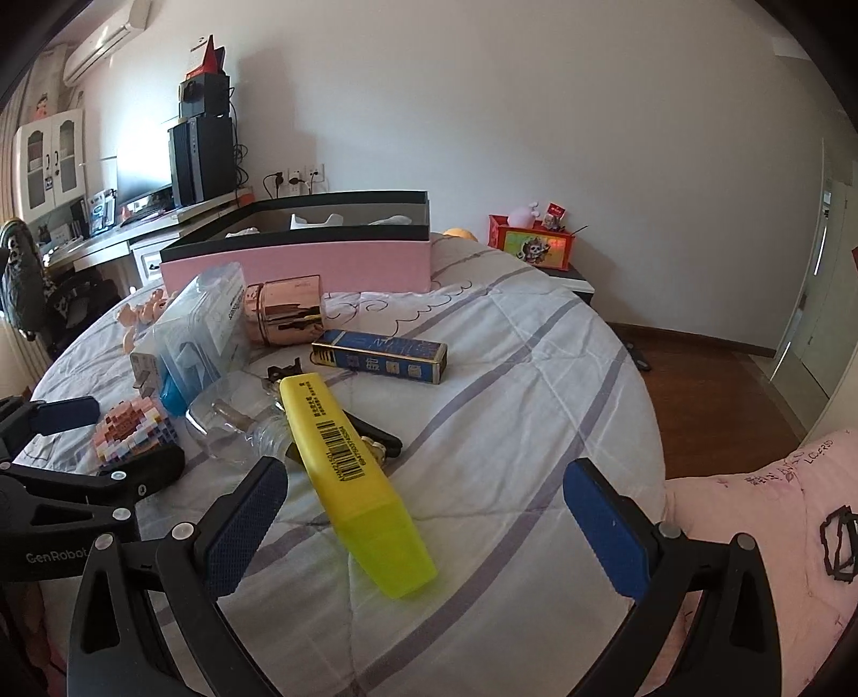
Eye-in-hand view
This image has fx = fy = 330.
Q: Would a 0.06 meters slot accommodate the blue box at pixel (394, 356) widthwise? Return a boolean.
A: True
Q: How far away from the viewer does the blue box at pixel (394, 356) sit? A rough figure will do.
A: 18 centimeters
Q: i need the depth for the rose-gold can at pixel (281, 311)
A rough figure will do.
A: 19 centimeters
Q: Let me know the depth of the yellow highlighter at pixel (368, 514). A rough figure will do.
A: 10 centimeters
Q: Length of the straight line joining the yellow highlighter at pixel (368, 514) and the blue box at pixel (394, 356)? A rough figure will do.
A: 10 centimeters
